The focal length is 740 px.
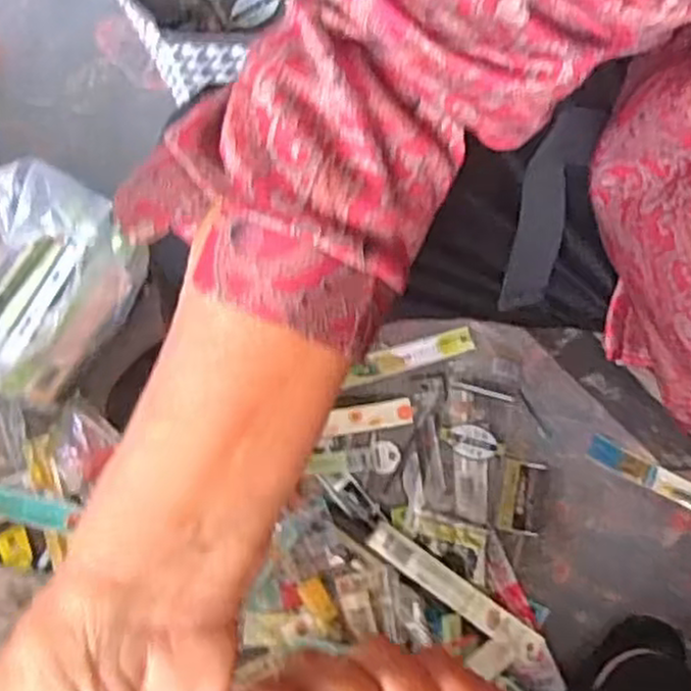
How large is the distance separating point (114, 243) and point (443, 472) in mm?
378

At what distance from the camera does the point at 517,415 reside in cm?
71.5

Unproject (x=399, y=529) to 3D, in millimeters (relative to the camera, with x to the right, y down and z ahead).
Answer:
(51, 171, 698)

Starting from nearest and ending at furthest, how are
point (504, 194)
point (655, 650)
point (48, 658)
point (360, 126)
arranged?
point (48, 658) < point (360, 126) < point (504, 194) < point (655, 650)

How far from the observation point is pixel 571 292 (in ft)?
1.286

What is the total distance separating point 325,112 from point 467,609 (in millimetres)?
548

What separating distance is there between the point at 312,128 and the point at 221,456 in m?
0.104

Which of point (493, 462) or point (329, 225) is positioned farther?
point (493, 462)

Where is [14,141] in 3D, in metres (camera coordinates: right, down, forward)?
(-0.346, -0.215, 0.778)

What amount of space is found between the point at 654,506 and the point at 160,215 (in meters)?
0.620

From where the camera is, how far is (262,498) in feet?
0.747

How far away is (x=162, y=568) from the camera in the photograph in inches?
8.36

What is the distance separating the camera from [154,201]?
23.5 cm

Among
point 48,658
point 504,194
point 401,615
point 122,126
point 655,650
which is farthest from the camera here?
point 122,126

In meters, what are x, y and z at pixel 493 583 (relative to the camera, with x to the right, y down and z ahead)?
(0.137, 0.218, 0.685)

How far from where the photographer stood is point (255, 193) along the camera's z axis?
0.226 metres

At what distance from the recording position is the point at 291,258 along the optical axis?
0.738ft

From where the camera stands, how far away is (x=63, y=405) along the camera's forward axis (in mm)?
723

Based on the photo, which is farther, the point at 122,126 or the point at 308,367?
the point at 122,126

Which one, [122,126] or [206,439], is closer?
[206,439]

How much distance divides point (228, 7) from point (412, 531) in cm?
53.0

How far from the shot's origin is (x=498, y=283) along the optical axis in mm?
353

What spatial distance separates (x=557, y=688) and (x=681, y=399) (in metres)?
0.457
